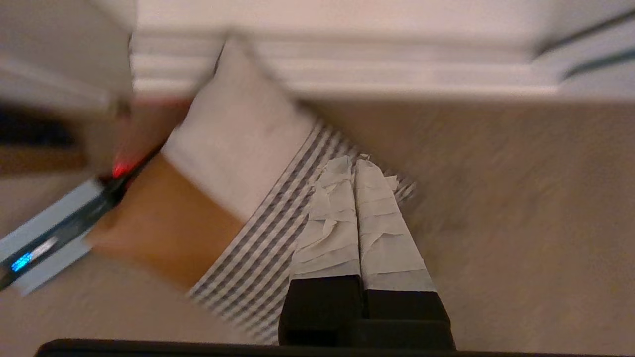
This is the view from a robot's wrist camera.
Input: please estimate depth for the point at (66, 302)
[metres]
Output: 0.596 m
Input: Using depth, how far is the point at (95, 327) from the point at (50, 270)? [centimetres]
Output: 14.5 cm
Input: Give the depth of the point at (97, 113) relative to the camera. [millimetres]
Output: 518 mm
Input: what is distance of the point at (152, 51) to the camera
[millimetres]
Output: 542 mm
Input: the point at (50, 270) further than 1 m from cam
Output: No
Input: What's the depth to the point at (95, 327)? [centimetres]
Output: 60.9 cm
